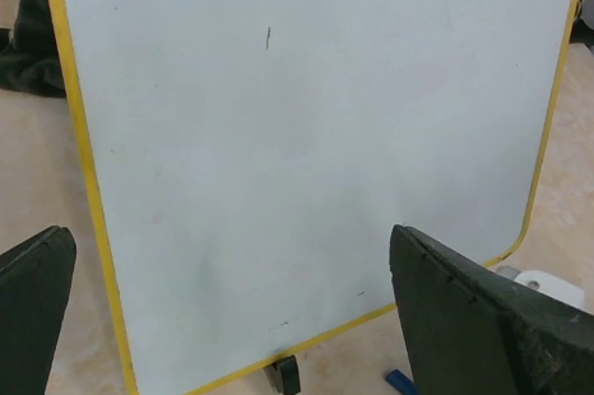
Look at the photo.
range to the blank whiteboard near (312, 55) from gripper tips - 17 centimeters
